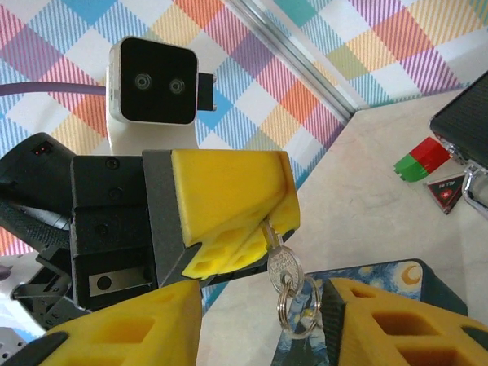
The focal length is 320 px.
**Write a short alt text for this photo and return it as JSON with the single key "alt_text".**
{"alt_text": "A yellow-fingered robot gripper holding a key with metal rings above a pale tabletop"}

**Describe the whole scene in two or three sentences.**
A robot gripper with yellow fingers holds a key with metal rings over a pale table, with a small two-lens camera mounted nearby. A red and green object, a small dark triangular item, part of a black case and an item with a swirling night-sky print are also on the table. Behind them is a colourful diamond-patterned backdrop.

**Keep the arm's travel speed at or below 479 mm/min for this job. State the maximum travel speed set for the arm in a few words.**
479 mm/min

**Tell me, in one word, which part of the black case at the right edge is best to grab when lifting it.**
Handle

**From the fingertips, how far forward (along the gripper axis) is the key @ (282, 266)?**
Around 0.016 m.

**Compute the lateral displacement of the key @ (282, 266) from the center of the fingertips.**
Right: 0.007 m.

